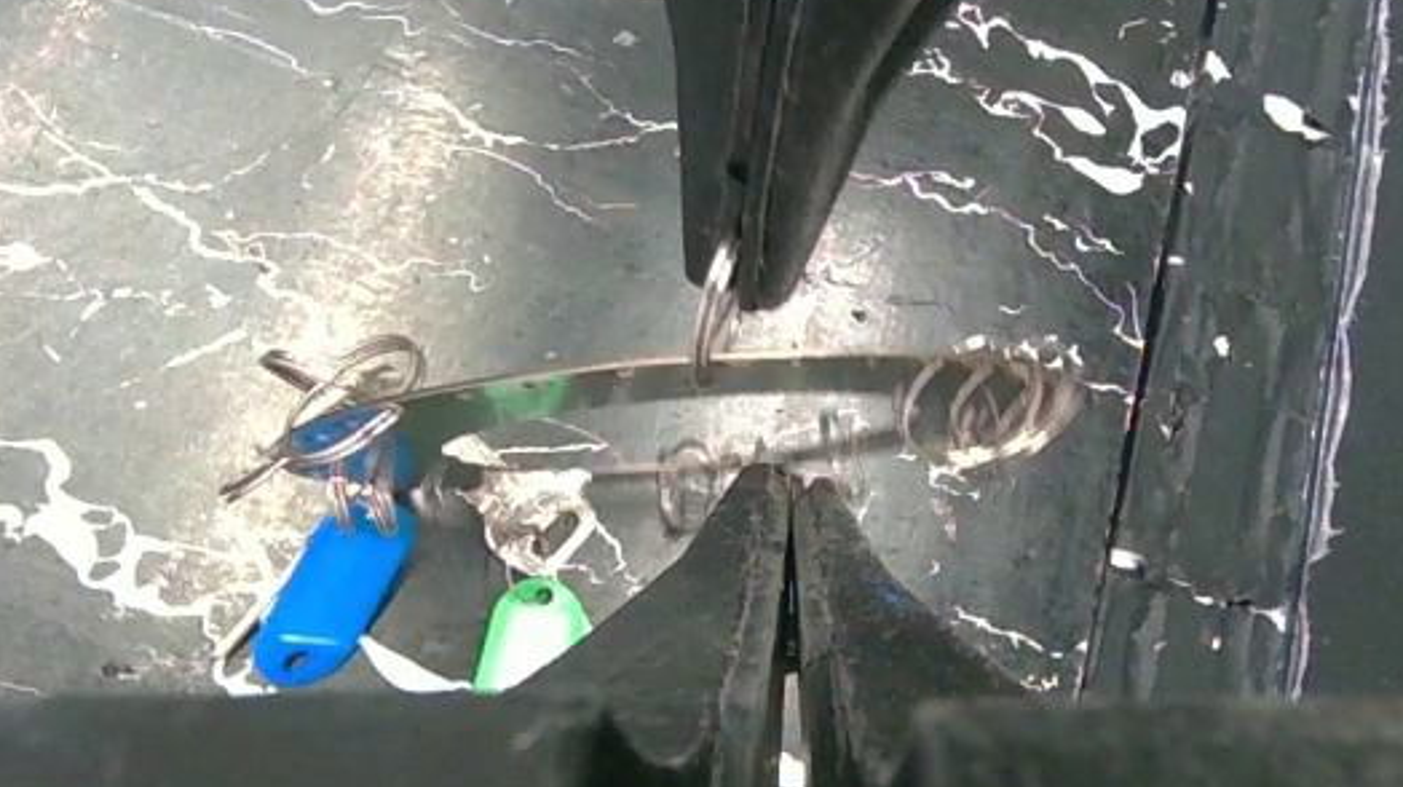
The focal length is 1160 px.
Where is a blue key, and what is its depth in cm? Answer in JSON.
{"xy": [349, 566], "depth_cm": 26.2}
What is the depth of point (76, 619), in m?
0.247
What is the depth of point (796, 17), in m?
0.111
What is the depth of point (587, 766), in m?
0.038
